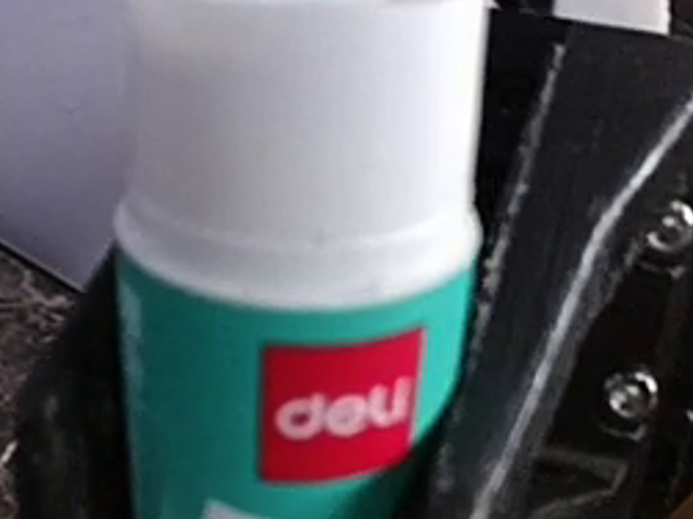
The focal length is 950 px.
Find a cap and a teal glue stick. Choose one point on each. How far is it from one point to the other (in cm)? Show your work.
Cap: at (307, 75), depth ≈ 4.9 cm
Teal glue stick: at (294, 227), depth ≈ 5.1 cm
Difference in the image plane ≈ 0.8 cm
Depth difference = 5.1 - 4.9 = 0.2 cm
Straight-line distance = √(difference in the image plane² + depth difference²) = √(0.8² + 0.2²) = 0.8 cm
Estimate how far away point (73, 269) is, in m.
0.79
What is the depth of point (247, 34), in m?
0.05
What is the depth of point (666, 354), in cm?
10.7
